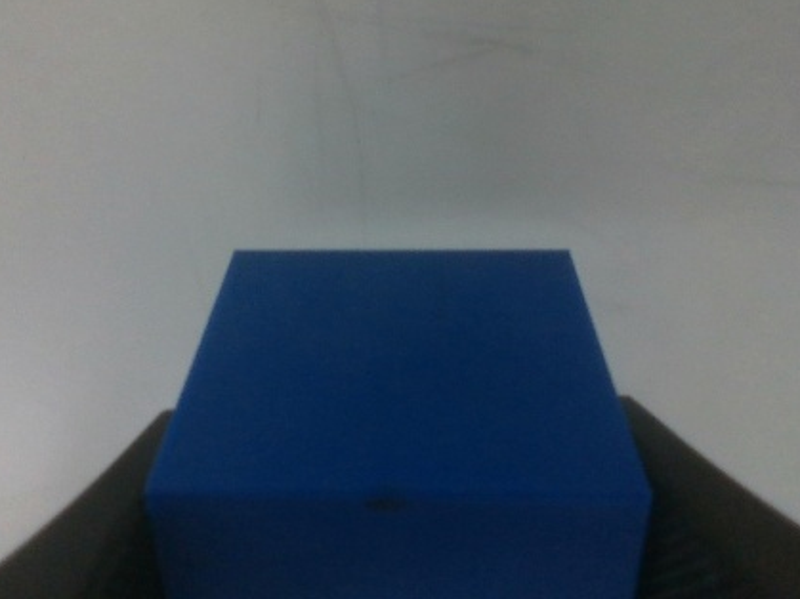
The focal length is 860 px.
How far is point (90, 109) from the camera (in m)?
0.158
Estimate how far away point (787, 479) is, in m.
0.200
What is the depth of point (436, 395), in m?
0.103
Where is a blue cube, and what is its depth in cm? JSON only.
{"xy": [400, 458], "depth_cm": 9.5}
